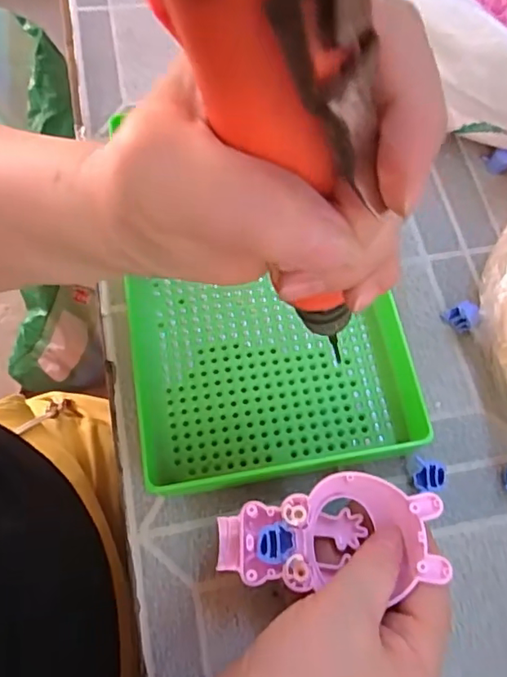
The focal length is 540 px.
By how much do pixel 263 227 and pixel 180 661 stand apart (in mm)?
227

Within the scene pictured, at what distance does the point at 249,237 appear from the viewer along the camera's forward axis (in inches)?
5.30

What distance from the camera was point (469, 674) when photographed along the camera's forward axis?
0.249m

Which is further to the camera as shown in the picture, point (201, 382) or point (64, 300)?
point (64, 300)

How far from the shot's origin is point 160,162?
132mm

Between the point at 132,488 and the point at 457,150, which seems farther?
the point at 457,150

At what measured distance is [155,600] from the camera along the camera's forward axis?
26.7 cm

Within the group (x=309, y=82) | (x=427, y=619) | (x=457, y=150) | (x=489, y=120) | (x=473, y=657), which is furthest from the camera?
(x=457, y=150)

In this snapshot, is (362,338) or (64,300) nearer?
(362,338)

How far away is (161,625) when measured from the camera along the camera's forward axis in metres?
0.262

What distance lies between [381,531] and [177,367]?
0.144 metres

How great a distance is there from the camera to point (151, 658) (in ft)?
0.840

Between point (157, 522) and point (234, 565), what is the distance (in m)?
0.063

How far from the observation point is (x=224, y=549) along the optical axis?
244mm

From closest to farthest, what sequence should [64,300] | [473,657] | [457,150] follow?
[473,657], [457,150], [64,300]

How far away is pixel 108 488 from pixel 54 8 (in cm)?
168.5

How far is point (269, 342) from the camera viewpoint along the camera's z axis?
1.046ft

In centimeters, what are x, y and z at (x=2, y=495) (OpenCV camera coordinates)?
(-14.4, 9.1, 31.1)

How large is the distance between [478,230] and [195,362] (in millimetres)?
217

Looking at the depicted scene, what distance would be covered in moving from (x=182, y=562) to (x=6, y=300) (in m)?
1.013

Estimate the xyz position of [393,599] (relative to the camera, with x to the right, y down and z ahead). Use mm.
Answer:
(62, 115, 224)

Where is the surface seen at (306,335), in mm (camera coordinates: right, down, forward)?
(32, -1, 320)

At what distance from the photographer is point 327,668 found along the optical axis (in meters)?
0.190
